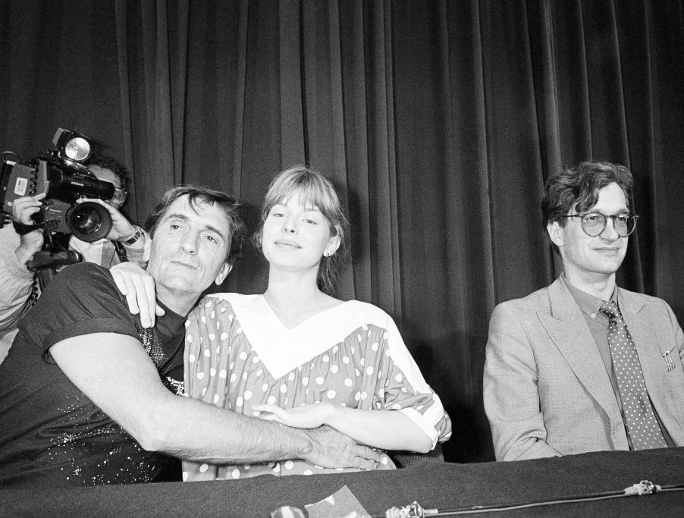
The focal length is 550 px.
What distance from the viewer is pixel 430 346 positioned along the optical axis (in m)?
2.21

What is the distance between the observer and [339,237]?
5.62 ft

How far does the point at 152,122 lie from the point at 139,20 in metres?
0.42

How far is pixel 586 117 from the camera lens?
8.07 ft

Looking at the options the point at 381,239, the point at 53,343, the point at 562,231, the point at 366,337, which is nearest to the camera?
the point at 53,343

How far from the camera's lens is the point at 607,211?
1.78m

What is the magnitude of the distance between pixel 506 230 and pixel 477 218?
146 millimetres

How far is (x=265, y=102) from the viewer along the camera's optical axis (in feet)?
7.16

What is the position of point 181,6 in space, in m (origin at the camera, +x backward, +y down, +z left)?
(-2.14, -0.98, 0.62)

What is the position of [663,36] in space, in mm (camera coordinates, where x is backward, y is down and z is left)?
(-2662, -1075, -1548)

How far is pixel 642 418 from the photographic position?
1.59 meters

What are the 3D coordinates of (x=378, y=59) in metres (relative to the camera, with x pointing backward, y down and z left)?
(-2.27, -0.82, -0.15)

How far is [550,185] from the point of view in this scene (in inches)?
74.9

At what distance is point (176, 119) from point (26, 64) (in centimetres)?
59

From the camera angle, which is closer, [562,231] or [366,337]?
[366,337]

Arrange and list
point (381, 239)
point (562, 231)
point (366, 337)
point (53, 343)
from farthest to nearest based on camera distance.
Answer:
point (381, 239)
point (562, 231)
point (366, 337)
point (53, 343)

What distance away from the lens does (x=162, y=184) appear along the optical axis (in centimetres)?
203

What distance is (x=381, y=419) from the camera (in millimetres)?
1279

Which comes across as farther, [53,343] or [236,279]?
[236,279]

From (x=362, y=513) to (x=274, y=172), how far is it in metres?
1.61

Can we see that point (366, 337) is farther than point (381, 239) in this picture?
No

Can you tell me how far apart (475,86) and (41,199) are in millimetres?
1723

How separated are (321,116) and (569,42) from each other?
1244 mm
